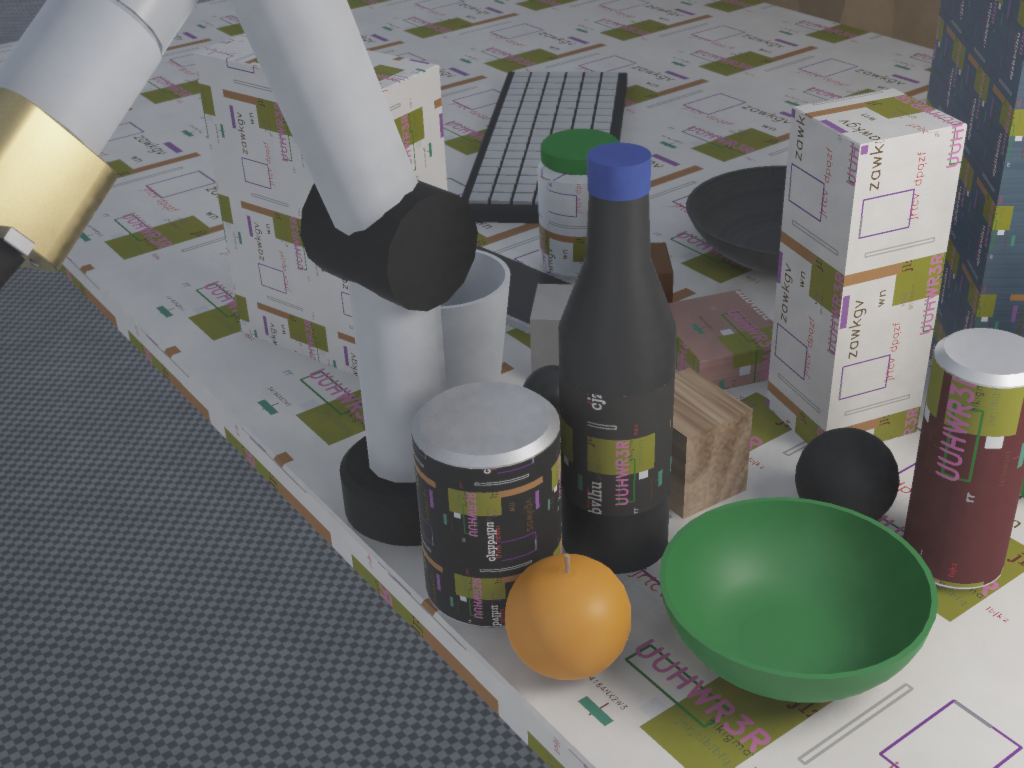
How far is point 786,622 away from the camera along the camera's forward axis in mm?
648

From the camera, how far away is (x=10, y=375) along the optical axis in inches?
83.80

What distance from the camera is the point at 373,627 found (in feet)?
5.180

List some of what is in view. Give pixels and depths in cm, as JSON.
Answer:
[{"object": "can", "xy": [485, 494], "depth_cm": 60.7}]

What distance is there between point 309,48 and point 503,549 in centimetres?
25.4

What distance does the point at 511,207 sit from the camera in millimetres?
1071

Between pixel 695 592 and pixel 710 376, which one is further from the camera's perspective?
pixel 710 376

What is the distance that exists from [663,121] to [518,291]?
39.7cm

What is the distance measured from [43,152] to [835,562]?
0.433m

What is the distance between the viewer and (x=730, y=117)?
127.1cm

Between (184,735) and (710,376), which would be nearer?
(710,376)

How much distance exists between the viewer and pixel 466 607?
2.127ft

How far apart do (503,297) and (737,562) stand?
0.214 m

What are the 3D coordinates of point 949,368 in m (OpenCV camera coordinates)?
(0.212, -0.007, 0.611)

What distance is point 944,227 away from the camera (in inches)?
28.23

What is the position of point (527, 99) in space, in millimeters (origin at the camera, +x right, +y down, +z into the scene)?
(16, -290, 1287)

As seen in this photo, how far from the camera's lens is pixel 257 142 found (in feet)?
2.703

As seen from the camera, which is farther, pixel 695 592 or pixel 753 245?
pixel 753 245
